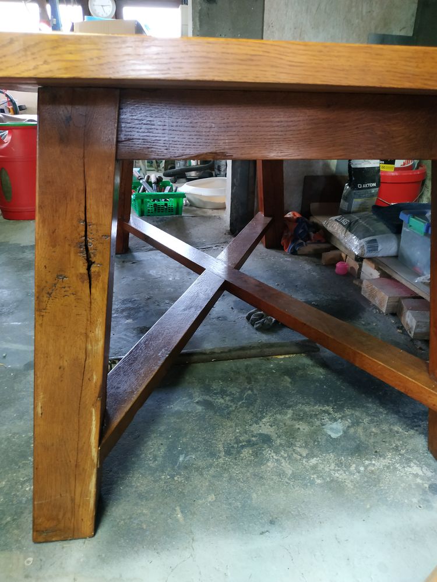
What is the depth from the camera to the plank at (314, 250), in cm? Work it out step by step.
Opposite edges: (297, 249), (330, 249)
Physical size parallel to the image plane ~ 17.3 cm
Apparent size = 330 - 297 = 33 px
Focal length ~ 400 px
Distance from the camera = focal length * physical size / apparent size = 400 * 17.3 / 33 = 209.7 cm
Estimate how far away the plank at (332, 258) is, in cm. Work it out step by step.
Opposite edges: (321, 257), (342, 257)
Physical size parallel to the image plane ~ 10.7 cm
Apparent size = 342 - 321 = 21 px
Distance from the camera = focal length * physical size / apparent size = 400 * 10.7 / 21 = 203.8 cm
